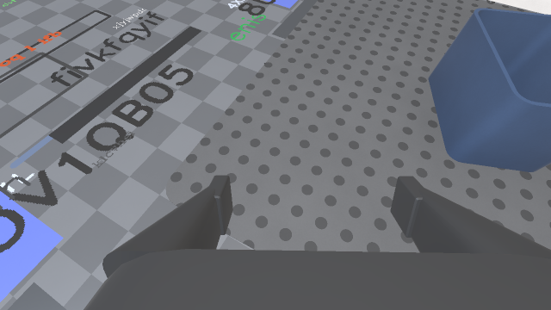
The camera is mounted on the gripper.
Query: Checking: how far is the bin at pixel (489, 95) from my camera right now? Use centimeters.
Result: roughly 14 centimeters
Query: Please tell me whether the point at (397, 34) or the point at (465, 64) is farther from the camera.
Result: the point at (397, 34)
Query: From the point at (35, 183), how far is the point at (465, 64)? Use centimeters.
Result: roughly 29 centimeters
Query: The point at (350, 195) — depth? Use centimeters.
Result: roughly 15 centimeters
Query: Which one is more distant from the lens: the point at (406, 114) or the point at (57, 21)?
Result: the point at (57, 21)
